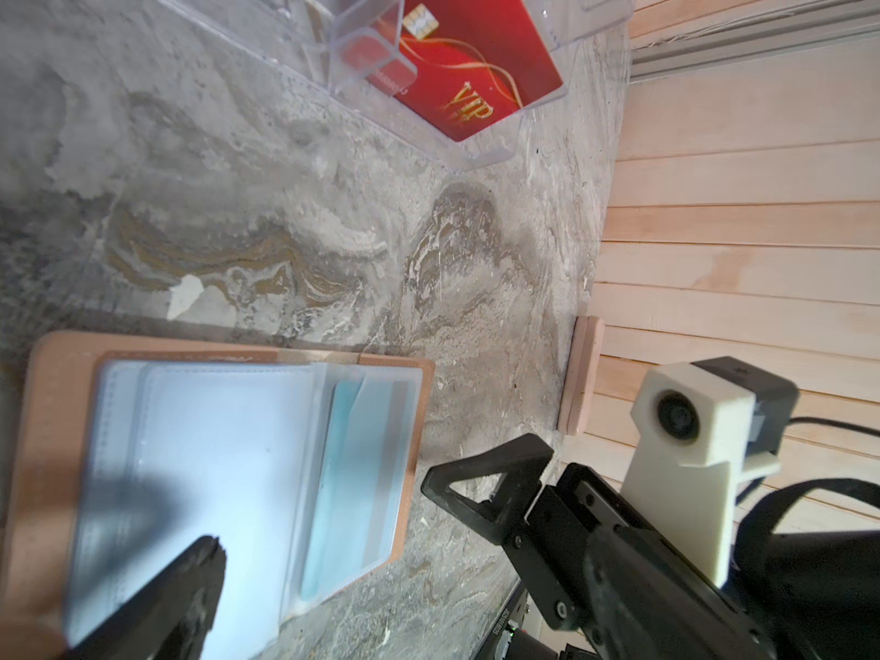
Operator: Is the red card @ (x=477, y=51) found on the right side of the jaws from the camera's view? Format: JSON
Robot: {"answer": true}
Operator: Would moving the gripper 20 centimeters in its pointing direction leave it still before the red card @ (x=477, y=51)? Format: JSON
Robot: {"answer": false}
